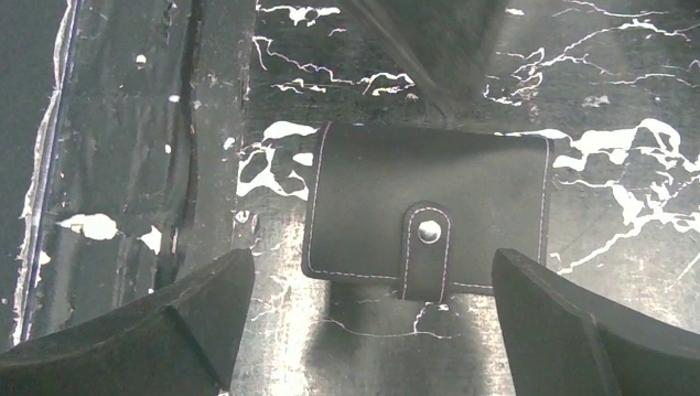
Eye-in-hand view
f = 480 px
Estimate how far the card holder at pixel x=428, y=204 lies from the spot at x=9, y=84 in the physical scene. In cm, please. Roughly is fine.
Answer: 23 cm.
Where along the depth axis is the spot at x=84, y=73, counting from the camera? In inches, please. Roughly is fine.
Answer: 10 in.
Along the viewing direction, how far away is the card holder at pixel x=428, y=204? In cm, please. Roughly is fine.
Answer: 21 cm.
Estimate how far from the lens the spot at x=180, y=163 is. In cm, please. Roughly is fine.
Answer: 25 cm.
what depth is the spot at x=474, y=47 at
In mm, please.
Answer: 113 mm.
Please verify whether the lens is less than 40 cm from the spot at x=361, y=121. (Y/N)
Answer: Y.
